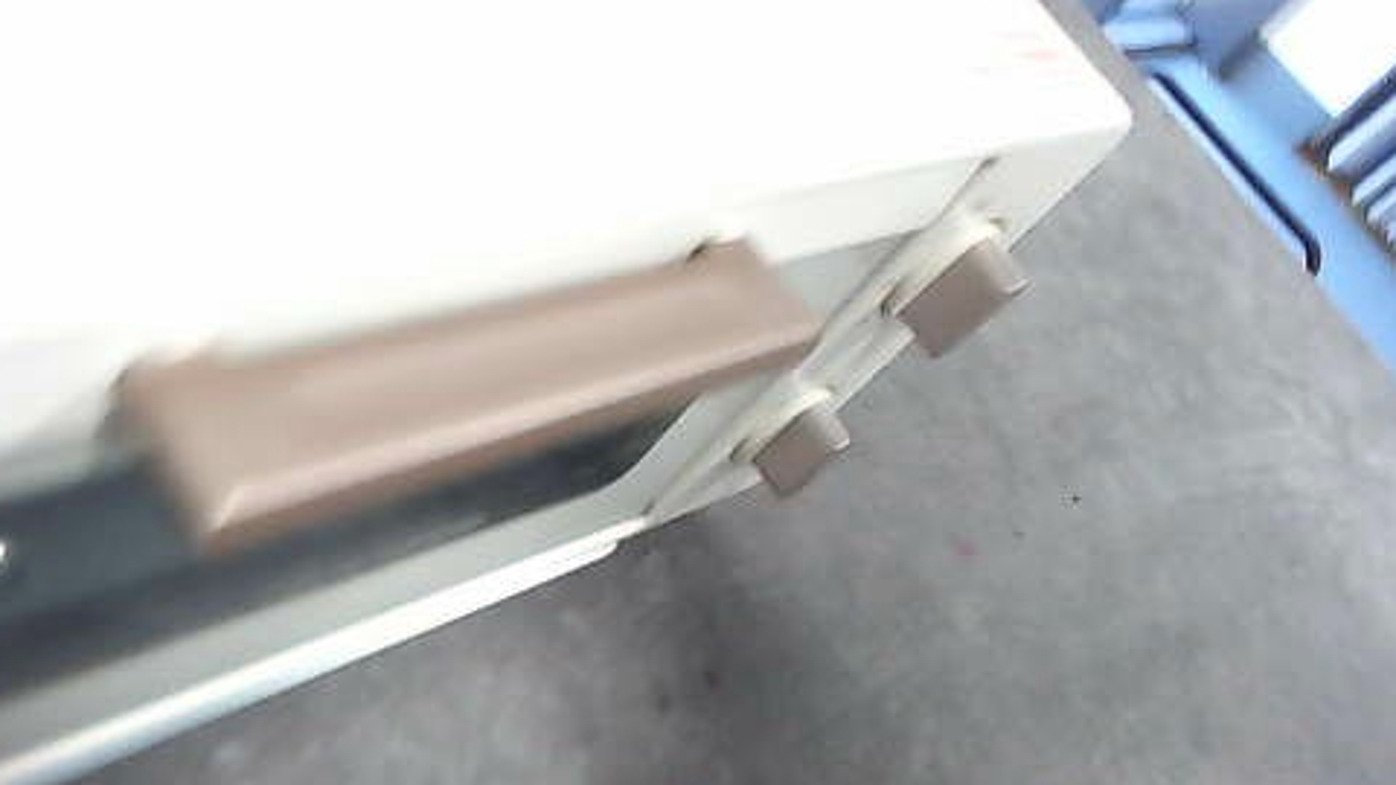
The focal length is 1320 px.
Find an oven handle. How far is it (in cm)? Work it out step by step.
Pixel: (463, 388)
Opposite edges: (453, 311), (486, 468)
Apparent span = √((486 − 453)² + (468 − 311)²) = 160 px
True span ≈ 2.7 cm
Distance = focal length × true span / apparent span = 1320 × 2.7 / 160 = 22.3 cm
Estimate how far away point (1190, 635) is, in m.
0.60
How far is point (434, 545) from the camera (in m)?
0.35
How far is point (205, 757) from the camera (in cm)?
36.7
